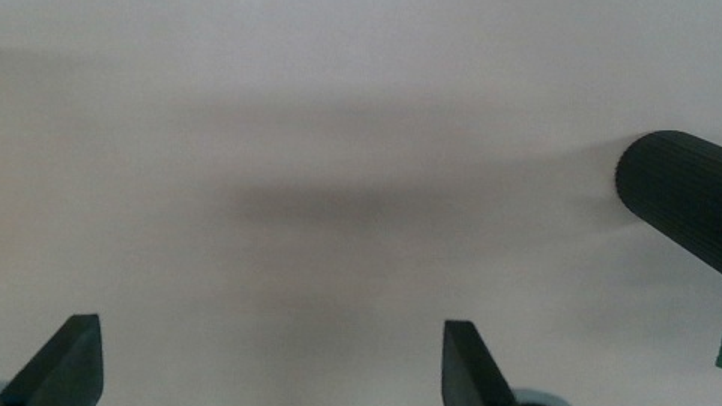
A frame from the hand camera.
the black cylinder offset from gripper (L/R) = 318mm right
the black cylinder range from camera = 464mm
